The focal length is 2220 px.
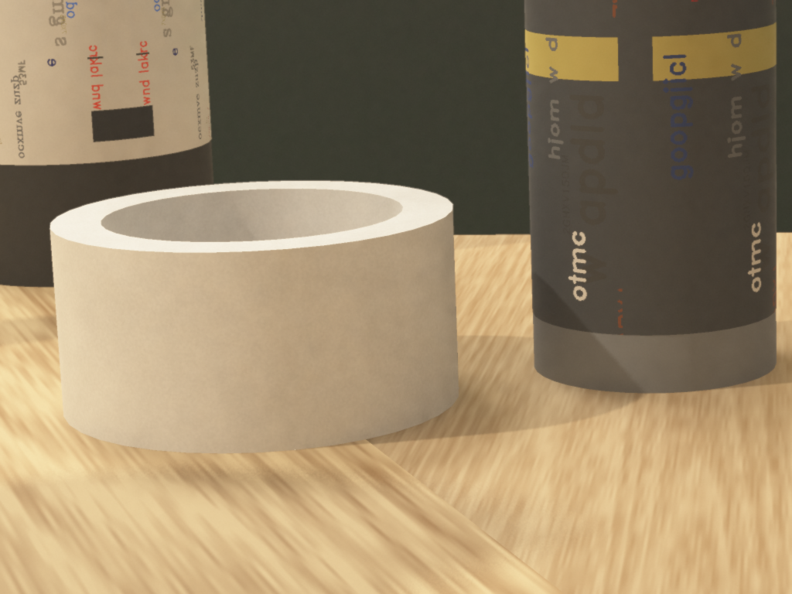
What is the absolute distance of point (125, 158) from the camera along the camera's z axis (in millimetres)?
714

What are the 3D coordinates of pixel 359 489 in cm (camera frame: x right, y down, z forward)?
(-0.8, 4.2, 48.7)

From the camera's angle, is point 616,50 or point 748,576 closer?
point 748,576

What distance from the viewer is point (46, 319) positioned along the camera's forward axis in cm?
67.2

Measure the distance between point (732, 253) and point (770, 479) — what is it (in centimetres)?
8.8

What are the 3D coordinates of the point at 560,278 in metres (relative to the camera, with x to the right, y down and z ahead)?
(0.042, -0.005, 0.566)

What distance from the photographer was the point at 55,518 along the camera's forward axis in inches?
18.72

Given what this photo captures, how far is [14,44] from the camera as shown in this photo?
2.306ft

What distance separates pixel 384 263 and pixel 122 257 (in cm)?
6.1

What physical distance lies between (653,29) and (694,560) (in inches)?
6.21

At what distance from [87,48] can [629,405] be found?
243mm

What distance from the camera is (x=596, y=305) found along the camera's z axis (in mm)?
560

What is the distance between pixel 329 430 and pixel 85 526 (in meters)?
0.075

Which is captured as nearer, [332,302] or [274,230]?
[332,302]

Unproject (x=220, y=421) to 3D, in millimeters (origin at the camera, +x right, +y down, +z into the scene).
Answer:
(-41, 29, 518)

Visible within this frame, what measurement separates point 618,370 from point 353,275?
8.2 centimetres

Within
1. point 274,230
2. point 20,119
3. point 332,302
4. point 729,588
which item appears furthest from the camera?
point 20,119

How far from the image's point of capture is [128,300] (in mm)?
520

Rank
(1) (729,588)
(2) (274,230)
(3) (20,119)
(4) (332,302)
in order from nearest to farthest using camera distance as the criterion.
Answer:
(1) (729,588)
(4) (332,302)
(2) (274,230)
(3) (20,119)

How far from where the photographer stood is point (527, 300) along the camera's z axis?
0.673 metres

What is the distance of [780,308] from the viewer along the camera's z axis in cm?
64.9

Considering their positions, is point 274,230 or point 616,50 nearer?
point 616,50

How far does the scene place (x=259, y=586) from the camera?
0.428 meters
